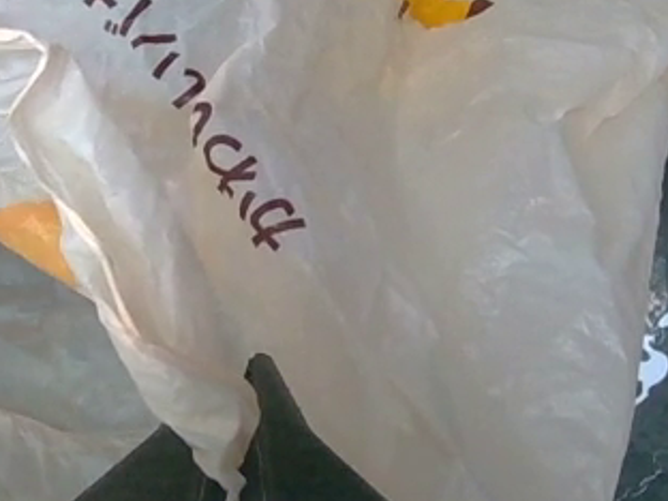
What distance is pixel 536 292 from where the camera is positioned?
0.189 m

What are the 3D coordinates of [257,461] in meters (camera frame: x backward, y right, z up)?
(-0.099, -0.008, -0.022)

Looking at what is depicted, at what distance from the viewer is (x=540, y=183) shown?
0.197 m

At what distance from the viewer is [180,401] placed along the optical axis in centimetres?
10.8

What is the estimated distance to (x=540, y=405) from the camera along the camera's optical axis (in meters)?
0.183

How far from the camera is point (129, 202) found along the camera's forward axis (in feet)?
0.363

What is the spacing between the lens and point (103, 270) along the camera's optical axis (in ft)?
0.352

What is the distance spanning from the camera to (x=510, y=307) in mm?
187

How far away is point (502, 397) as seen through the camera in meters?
0.181

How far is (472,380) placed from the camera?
180 millimetres
